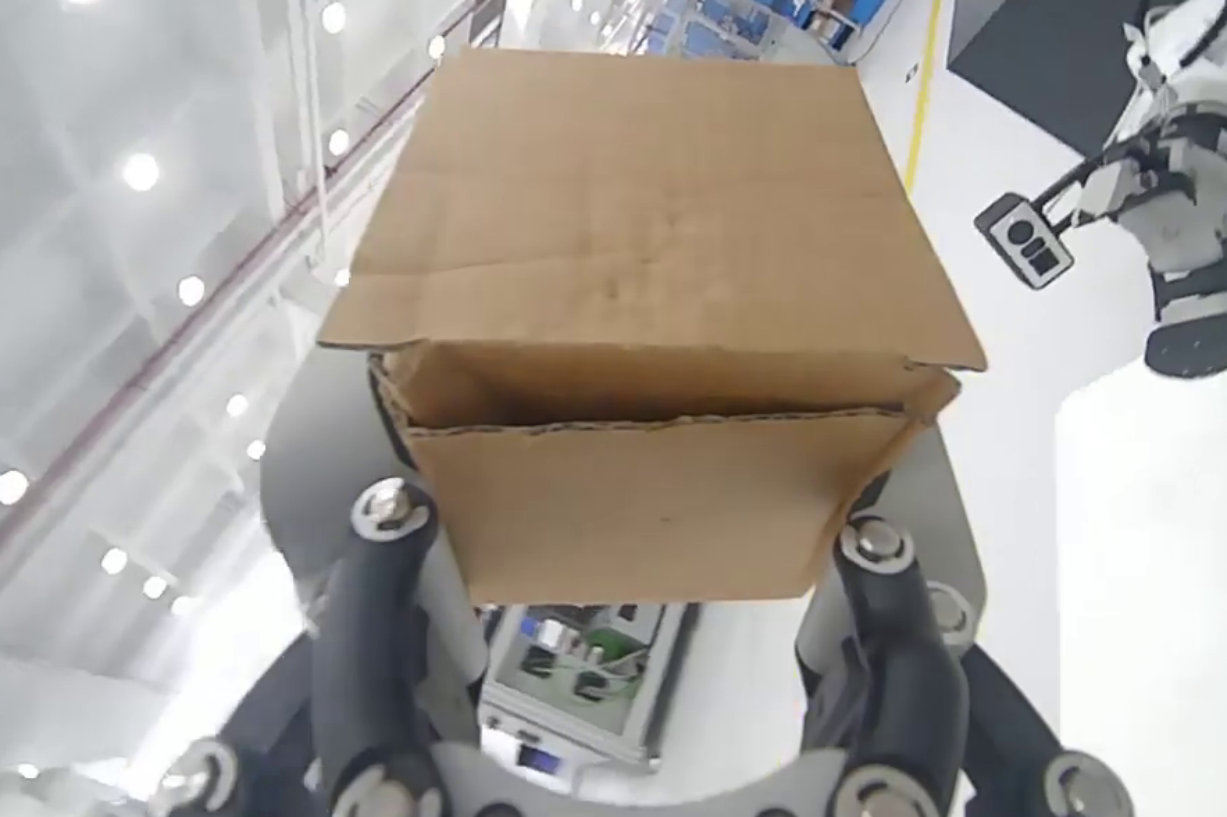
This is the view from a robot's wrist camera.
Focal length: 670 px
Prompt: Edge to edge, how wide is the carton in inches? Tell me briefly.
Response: About 3 inches.

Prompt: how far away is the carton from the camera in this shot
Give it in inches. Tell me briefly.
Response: Depth: 3 inches.

